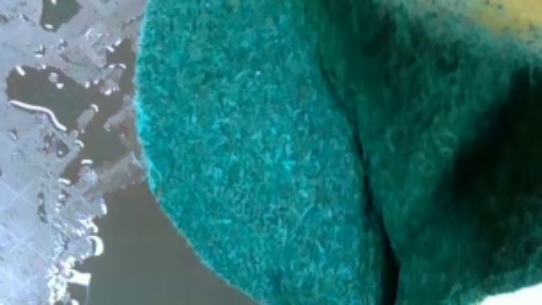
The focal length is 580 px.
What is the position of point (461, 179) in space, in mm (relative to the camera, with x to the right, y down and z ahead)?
(25, 4, 72)

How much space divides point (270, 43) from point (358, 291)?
1.36 inches

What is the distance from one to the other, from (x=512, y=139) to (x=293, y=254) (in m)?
0.033

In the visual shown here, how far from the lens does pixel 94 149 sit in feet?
0.664

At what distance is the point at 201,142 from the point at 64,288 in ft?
0.538

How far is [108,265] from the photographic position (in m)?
0.220

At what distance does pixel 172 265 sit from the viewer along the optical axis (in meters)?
0.222

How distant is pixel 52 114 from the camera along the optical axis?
0.646ft

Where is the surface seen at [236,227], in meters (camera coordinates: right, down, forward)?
(-0.004, 0.010, 0.080)

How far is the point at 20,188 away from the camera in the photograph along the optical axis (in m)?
0.206

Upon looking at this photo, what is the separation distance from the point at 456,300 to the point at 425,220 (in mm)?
11

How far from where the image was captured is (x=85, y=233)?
0.215 meters

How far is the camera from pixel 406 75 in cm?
7.3

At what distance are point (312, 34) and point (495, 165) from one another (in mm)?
29

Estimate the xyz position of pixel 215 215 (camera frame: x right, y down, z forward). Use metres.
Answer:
(-0.007, 0.008, 0.081)

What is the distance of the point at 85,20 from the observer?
186 millimetres

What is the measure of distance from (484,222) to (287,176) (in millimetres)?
26

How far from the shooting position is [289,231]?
78 mm
